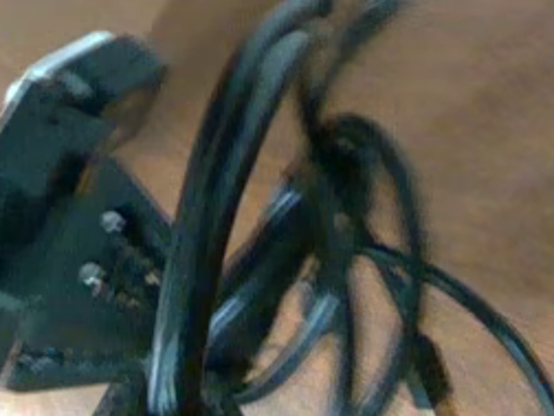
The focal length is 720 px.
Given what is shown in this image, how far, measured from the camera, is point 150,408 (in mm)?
83

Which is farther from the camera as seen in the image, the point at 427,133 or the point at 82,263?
the point at 427,133

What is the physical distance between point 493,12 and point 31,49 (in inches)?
24.31

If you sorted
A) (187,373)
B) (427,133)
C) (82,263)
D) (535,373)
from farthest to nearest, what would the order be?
(427,133)
(535,373)
(82,263)
(187,373)

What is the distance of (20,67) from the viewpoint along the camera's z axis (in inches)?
33.61

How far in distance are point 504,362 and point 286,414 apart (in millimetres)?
124

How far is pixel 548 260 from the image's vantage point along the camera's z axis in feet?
1.040

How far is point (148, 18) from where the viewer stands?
92.4 centimetres

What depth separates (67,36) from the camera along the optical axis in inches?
34.45

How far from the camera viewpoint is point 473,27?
0.429 metres

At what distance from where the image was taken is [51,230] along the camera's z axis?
0.684 ft

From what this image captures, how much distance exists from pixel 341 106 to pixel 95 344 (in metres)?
0.311

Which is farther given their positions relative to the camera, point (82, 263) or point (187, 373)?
point (82, 263)

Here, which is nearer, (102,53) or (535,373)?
(102,53)

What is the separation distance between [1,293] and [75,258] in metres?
0.024

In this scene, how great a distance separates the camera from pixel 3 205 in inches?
7.30

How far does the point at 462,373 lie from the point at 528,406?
0.033 m

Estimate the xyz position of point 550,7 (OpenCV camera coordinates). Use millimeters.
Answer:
(143, -107, 391)

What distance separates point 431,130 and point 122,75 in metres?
0.206

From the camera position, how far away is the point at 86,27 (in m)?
0.885

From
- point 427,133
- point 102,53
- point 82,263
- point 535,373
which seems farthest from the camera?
point 427,133

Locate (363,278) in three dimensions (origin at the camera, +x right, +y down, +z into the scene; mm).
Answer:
(44, 36, 392)

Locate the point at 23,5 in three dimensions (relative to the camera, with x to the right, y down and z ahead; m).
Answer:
(-0.315, -0.251, 0.837)
